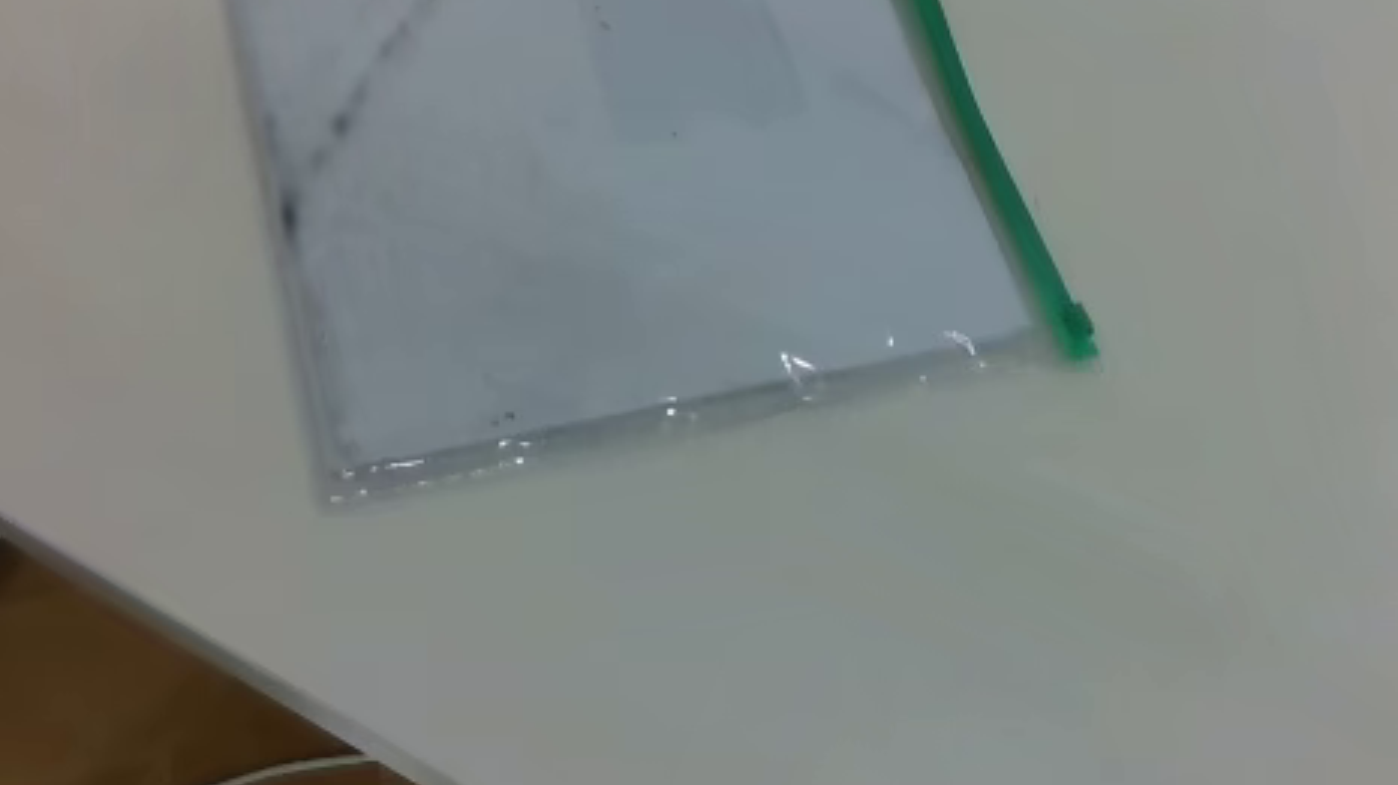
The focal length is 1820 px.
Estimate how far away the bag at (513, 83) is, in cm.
61.3
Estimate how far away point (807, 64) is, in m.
0.622
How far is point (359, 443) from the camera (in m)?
0.532
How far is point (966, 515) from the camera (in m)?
0.536
